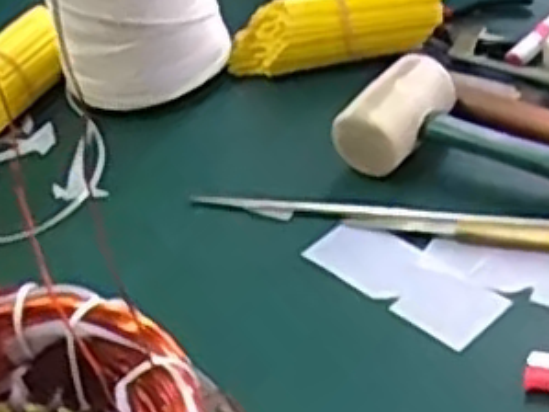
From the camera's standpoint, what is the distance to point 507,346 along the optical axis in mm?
540

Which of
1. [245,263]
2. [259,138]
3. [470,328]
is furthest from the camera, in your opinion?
[259,138]

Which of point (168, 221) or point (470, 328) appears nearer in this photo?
point (470, 328)

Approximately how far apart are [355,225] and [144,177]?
151mm

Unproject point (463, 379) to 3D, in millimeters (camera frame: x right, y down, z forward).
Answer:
(94, 86, 533)

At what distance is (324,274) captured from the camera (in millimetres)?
613

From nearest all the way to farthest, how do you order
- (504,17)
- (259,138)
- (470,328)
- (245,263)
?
(470,328) < (245,263) < (259,138) < (504,17)

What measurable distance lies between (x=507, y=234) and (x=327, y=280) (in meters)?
0.10

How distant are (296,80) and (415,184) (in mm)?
158

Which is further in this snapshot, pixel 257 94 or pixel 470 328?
pixel 257 94

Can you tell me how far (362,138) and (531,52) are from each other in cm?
15.6

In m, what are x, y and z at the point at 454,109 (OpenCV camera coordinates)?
(0.115, -0.061, 0.679)

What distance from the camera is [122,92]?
29.70 inches

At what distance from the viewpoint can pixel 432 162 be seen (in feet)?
2.16

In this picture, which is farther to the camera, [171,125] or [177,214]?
[171,125]

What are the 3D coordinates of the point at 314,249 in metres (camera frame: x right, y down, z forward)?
(0.024, 0.025, 0.627)

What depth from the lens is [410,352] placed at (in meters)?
0.56

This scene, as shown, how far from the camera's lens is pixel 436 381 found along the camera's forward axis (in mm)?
539

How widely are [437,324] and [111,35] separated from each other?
12.23 inches

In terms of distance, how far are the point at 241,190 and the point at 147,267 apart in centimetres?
7.7

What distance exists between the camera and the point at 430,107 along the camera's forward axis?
2.168ft

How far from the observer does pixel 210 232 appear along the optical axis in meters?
0.65

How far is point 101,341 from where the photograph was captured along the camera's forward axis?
0.32 metres
